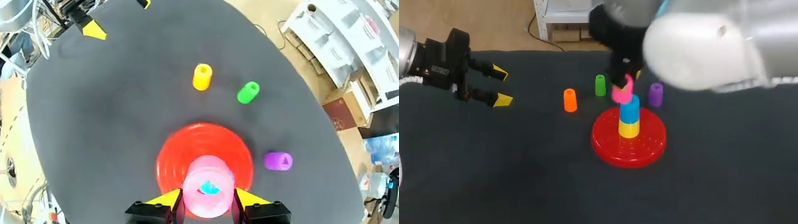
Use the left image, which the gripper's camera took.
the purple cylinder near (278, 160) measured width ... 0.03 m
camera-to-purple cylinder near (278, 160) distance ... 0.27 m
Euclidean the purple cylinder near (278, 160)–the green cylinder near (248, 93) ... 0.13 m
